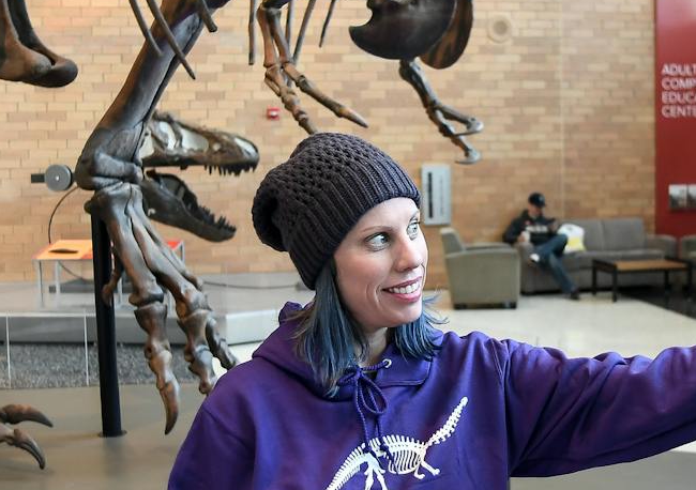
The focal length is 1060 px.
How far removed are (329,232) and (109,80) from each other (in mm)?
9270

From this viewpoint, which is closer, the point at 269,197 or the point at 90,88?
the point at 269,197

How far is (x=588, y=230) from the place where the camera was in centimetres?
1114

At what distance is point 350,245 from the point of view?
1470 mm

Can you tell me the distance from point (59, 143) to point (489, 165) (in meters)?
4.19

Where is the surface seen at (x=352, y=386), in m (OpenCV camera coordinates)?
(0.01, 0.19, 1.47)

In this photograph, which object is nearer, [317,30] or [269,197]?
[269,197]

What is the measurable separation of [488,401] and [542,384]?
0.29ft

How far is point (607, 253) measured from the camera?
11.1 metres

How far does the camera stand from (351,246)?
1469 millimetres

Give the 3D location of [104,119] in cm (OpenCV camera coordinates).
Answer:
(-90, -48, 414)

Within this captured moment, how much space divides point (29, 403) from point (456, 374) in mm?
4427

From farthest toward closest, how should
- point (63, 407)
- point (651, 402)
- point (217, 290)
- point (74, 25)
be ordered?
point (74, 25)
point (217, 290)
point (63, 407)
point (651, 402)

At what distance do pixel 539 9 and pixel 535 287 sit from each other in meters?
2.92

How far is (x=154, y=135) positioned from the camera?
7.94 meters

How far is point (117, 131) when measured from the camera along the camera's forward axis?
4086 millimetres

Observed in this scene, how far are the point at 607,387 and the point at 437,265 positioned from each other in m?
9.59

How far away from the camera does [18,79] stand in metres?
4.28

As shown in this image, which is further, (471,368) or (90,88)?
(90,88)

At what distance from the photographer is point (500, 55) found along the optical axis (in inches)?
428

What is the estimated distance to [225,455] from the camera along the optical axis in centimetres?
145

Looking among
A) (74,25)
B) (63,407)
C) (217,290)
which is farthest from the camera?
(74,25)

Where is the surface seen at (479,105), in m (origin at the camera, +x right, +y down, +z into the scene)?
(1.36, -1.45, 10.96)
